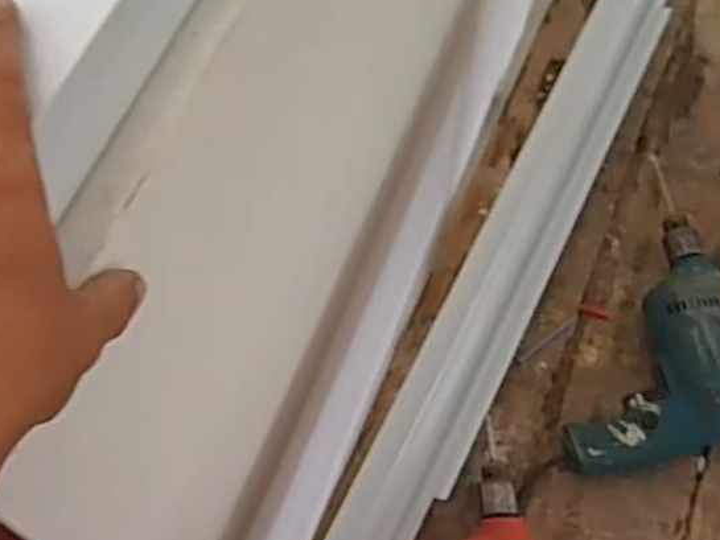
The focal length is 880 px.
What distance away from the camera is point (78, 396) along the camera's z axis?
0.57 meters

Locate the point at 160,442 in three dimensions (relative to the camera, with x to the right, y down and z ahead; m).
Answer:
(-0.141, 0.122, 0.610)

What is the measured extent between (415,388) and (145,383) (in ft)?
0.91

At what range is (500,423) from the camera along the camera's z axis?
2.644 ft

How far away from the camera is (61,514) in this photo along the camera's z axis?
1.830ft

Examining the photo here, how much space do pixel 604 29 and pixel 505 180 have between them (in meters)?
0.22

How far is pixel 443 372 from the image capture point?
79.5 cm

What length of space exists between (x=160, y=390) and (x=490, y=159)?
18.63 inches

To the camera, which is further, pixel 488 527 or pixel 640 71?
pixel 640 71

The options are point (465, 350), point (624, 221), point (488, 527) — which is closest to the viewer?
point (488, 527)

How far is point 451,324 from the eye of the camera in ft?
2.70

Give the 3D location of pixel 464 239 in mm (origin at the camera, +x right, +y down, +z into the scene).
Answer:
(103, -30, 882)

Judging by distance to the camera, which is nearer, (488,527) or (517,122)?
(488,527)

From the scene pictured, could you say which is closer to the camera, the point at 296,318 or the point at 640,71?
the point at 296,318

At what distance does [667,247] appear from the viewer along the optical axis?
33.01 inches

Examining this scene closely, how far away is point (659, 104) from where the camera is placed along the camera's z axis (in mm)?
959

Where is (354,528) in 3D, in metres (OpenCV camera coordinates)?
(-0.005, 0.220, 0.742)

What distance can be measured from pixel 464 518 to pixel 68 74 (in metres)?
0.56

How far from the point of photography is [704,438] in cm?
76.8

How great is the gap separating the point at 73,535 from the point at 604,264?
0.55 m

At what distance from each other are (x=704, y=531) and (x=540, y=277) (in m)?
0.26

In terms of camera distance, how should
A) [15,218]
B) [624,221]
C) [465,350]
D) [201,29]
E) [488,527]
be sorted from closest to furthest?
[15,218] < [201,29] < [488,527] < [465,350] < [624,221]

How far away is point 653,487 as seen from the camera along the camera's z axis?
0.78 meters
